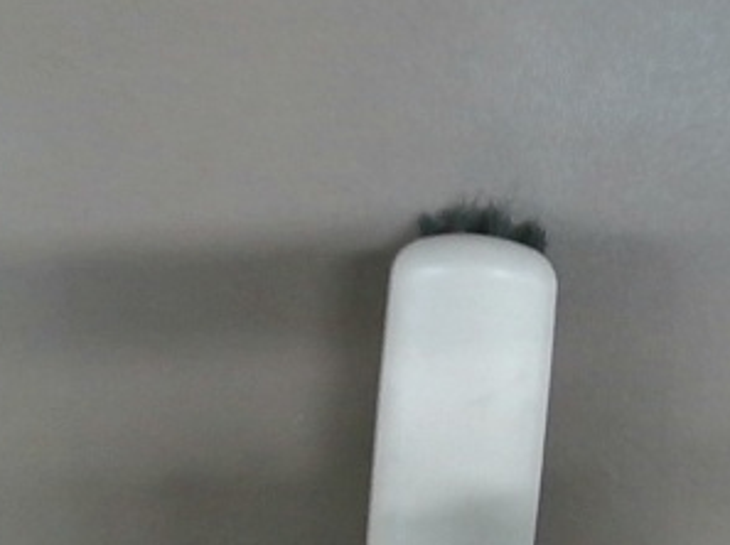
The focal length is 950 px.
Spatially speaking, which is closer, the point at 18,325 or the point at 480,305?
the point at 480,305

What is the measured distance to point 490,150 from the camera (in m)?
0.259

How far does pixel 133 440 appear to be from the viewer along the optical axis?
282 mm

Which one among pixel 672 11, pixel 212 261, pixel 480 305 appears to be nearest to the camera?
pixel 480 305

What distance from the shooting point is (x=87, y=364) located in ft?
0.924

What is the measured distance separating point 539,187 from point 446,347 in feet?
0.224

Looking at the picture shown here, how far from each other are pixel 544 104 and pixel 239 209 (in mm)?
90

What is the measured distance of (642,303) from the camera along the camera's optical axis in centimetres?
25.8

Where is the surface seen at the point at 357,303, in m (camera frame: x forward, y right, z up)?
(0.269, -0.002, -0.009)

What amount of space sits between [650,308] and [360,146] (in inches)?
3.61

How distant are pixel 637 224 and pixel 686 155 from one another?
0.023 metres

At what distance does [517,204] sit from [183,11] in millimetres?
107

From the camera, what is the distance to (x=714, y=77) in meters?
0.249

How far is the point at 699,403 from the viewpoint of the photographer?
0.258 meters

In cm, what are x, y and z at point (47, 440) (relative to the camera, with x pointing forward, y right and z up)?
(28.6, -9.2, -4.9)

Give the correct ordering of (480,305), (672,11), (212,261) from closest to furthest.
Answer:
(480,305) < (672,11) < (212,261)

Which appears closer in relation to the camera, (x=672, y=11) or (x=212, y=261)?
(x=672, y=11)

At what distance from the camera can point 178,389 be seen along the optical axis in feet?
0.915

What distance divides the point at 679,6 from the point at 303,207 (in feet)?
0.382

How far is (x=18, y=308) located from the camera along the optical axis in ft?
0.928

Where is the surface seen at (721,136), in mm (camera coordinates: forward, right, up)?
(250, 97, 37)

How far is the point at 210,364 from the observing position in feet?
0.908

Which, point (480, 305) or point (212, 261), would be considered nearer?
point (480, 305)
